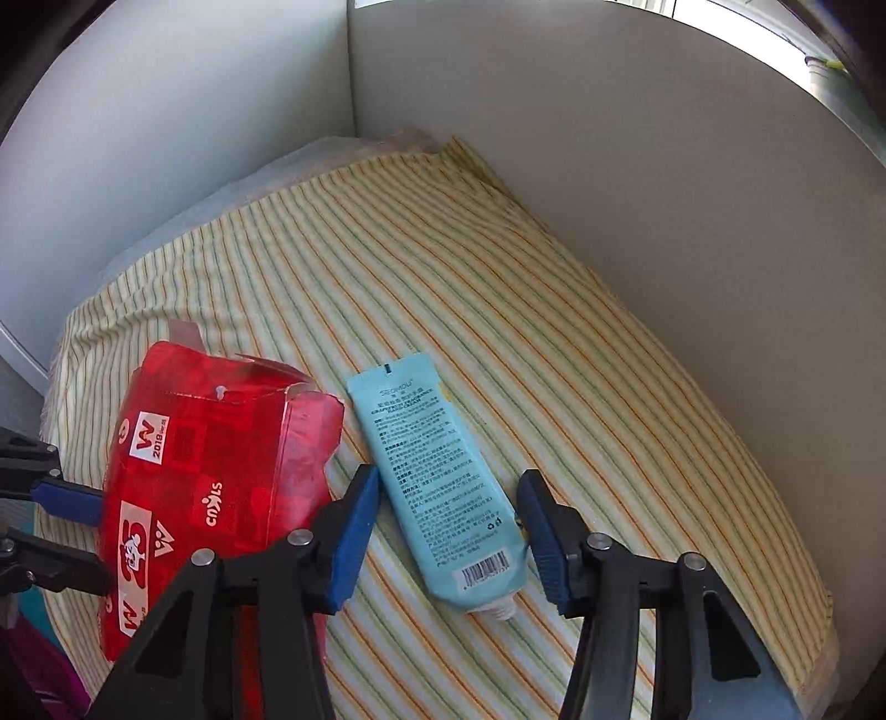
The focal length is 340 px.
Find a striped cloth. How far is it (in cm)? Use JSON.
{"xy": [376, 261], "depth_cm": 17.6}
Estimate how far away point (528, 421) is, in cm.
13.0
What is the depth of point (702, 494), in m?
0.115
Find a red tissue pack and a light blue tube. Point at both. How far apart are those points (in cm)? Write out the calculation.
Red tissue pack: pixel (222, 448), depth: about 10.6 cm
Light blue tube: pixel (453, 511), depth: about 10.3 cm
Offset across the image: about 8.7 cm
Depth offset = 10.6 - 10.3 = 0.3 cm
Straight-line distance = sqrt(offset across the image^2 + depth offset^2) = sqrt(8.7^2 + 0.3^2) = 8.7 cm
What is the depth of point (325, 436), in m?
0.112
